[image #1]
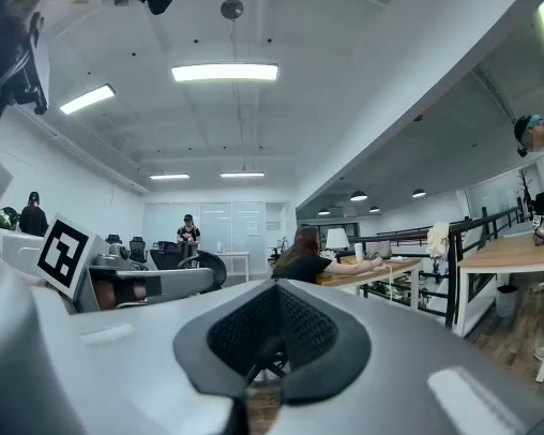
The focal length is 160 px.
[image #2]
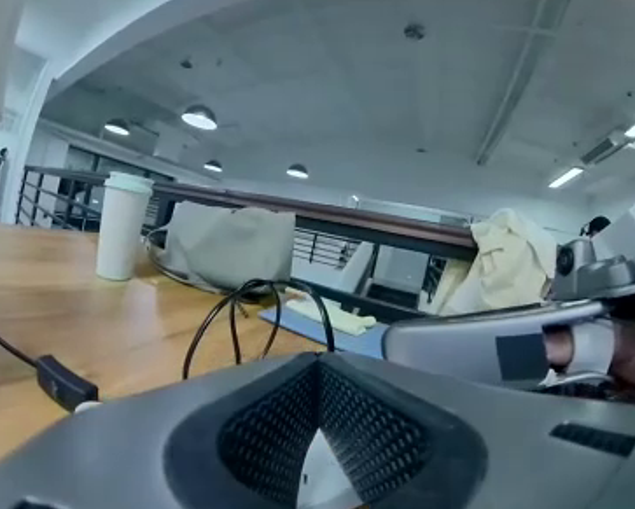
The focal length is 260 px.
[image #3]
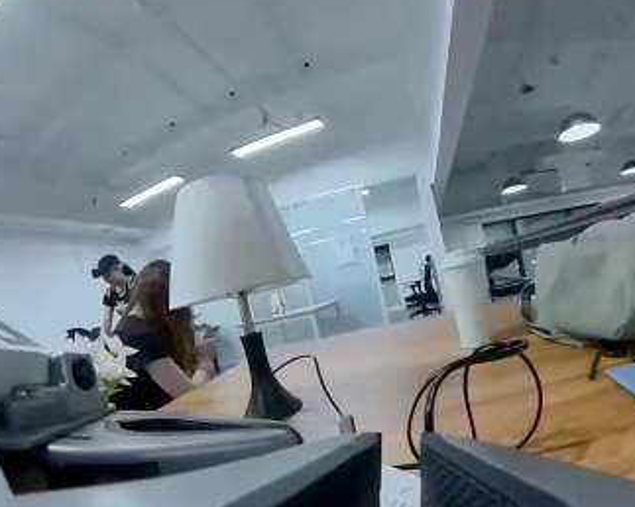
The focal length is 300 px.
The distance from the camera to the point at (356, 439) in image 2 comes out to 0.3 feet.
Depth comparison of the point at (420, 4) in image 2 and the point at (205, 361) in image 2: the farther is the point at (420, 4) in image 2.
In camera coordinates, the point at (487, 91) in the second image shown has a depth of 9.3 feet.
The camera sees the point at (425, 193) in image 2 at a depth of 17.0 feet.
